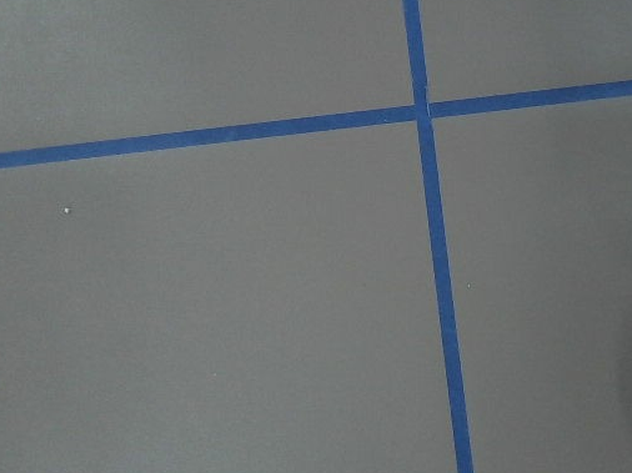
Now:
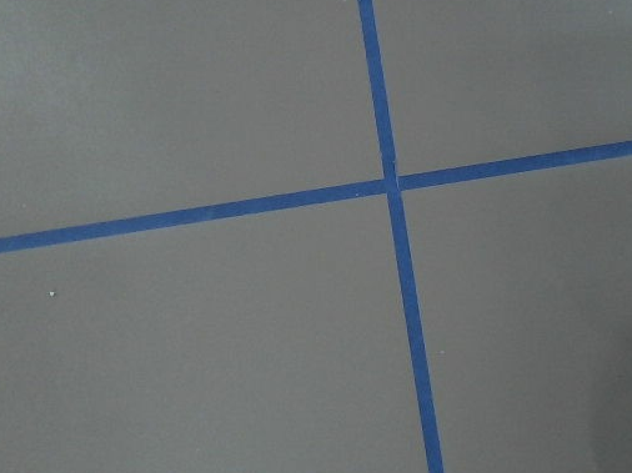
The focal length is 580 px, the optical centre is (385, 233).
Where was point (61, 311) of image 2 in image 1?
[76, 230]
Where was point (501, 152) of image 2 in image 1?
[538, 82]
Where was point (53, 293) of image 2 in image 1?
[67, 210]
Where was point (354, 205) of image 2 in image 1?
[382, 131]
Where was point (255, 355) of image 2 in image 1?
[275, 282]
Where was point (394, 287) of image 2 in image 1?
[420, 218]
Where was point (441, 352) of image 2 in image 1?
[467, 286]
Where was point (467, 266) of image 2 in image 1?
[498, 199]
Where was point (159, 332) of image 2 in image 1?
[176, 255]
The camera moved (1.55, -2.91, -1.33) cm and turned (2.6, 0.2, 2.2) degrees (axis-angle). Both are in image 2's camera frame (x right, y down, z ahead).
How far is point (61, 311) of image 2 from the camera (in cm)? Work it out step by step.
Match in image 1: (76, 230)
Lens distortion: small
Corrected for the turn = (76, 230) rotated by (-2.6, -0.2, -2.2) degrees = (74, 268)
Parallax in y = 268 - 311 = -43 px
Pixels from centre = 268 - 233 = 35 px
Depth = (focal length · move down - pixels from centre · move ahead) / parallax = (580 · (-2.91) - 35 · (-1.33)) / (-43) = (-1687.8 - (-46.55)) / (-43) = -1641.25 / (-43) = 38.2 cm
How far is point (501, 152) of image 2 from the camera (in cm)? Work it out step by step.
Match in image 1: (538, 82)
Lens distortion: small
Corrected for the turn = (538, 82) rotated by (-2.6, -0.2, -2.2) degrees = (529, 104)
Parallax in y = 104 - 152 = -48 px
Pixels from centre = 104 - 233 = -129 px
Depth = (focal length · move down - pixels from centre · move ahead) / parallax = (580 · (-2.91) - (-129) · (-1.33)) / (-48) = (-1687.8 - 171.57) / (-48) = -1859.37 / (-48) = 38.7 cm
